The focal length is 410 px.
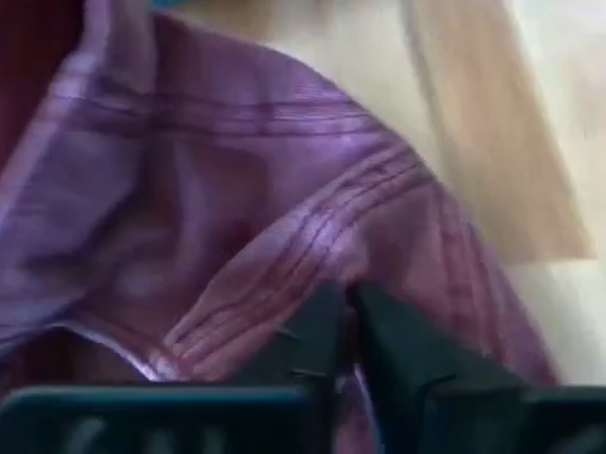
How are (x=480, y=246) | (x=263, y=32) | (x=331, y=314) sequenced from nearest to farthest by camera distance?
(x=331, y=314)
(x=480, y=246)
(x=263, y=32)

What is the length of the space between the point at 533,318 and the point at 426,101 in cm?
7.4

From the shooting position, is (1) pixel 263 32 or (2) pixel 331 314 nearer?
(2) pixel 331 314

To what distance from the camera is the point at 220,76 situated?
0.132 metres

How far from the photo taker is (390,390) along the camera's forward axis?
74 millimetres

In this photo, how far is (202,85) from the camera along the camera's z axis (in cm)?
13.2

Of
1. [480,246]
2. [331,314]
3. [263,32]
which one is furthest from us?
[263,32]

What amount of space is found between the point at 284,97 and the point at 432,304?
0.251 feet

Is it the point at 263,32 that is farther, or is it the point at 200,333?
the point at 263,32

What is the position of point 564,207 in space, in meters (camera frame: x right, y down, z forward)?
(0.076, -0.006, 0.115)

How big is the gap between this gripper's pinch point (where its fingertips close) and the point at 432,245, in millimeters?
27

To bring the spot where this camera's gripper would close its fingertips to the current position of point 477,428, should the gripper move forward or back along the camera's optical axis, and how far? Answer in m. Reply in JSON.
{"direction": "back", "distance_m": 0.065}

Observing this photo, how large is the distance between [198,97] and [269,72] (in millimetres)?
24

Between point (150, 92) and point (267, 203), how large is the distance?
0.052 m

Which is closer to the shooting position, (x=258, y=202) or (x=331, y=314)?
(x=331, y=314)

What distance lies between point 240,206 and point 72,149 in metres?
0.051

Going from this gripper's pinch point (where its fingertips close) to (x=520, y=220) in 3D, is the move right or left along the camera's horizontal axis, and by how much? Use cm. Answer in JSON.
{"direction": "right", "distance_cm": 4.9}

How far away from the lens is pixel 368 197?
11.6 cm

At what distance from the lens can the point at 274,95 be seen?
0.425 feet

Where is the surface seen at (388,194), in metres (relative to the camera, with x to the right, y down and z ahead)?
(0.024, -0.009, 0.117)

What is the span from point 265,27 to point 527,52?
9.2 cm

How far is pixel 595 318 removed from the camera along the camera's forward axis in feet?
0.342

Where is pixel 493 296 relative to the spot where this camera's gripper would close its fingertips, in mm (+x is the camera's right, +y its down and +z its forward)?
(37, -2, -1)

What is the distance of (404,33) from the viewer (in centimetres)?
14.2

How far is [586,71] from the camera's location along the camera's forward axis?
0.130m

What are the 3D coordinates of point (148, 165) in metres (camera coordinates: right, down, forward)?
(-0.049, -0.019, 0.131)

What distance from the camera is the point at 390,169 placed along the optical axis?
11.9cm
